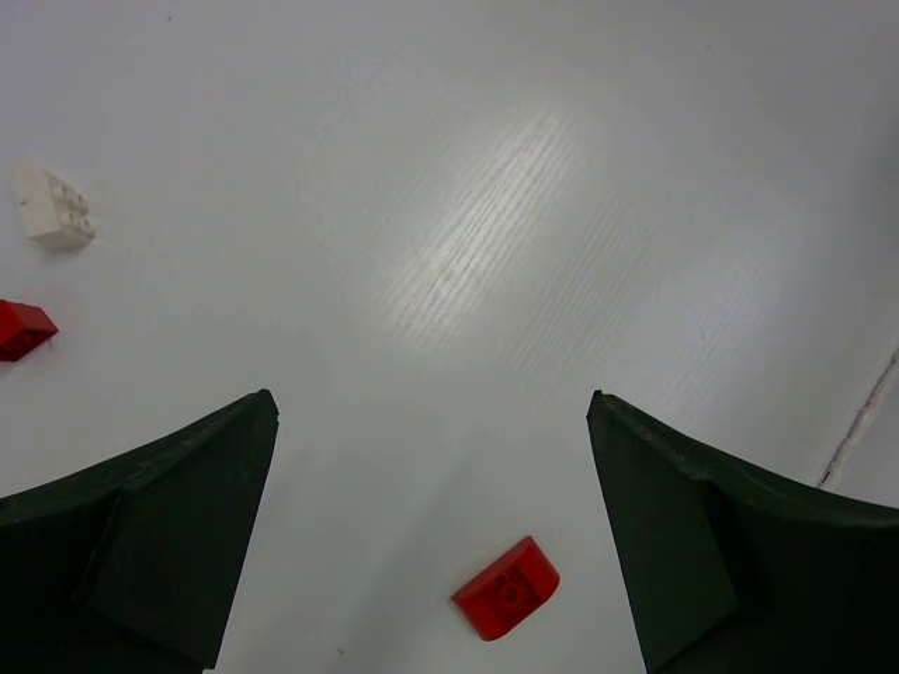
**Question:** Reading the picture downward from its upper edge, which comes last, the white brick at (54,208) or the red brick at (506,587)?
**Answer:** The red brick

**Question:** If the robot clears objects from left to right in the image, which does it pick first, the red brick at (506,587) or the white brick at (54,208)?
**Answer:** The white brick

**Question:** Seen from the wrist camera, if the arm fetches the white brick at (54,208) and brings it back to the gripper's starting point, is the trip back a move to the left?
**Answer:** No

